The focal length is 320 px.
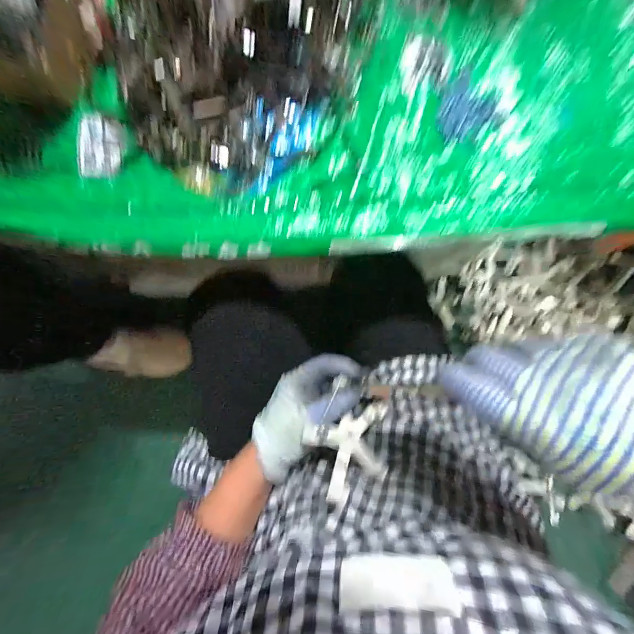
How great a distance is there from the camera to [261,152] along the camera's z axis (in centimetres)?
30.6

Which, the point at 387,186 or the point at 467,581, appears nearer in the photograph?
the point at 467,581

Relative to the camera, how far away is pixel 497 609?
0.548 feet

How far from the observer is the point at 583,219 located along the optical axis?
0.307 m

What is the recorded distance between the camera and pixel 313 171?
12.08 inches

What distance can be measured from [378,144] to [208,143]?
0.531 feet

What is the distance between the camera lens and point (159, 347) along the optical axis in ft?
2.251

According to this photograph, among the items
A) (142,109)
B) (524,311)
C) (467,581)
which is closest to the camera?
(467,581)

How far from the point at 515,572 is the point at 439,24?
1.483ft

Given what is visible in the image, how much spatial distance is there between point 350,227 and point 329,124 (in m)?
0.103

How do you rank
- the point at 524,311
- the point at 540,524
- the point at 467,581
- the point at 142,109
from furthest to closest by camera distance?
1. the point at 524,311
2. the point at 540,524
3. the point at 142,109
4. the point at 467,581

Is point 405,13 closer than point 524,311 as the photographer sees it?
Yes

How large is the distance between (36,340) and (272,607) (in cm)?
45.3

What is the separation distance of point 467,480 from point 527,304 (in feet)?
1.547

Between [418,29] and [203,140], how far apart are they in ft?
0.776

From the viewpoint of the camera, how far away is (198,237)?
0.288 m

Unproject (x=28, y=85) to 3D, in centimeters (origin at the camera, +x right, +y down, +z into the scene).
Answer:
(-25.9, -20.8, 28.7)

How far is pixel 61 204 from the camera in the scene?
1.041 feet

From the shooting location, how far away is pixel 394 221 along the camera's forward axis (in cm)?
30.3

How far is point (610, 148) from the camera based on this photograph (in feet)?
1.009

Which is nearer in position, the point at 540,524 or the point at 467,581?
the point at 467,581

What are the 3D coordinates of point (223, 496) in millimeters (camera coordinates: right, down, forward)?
(-85, 164, 291)

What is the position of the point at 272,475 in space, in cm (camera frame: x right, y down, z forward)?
(-4.0, 14.5, 29.2)
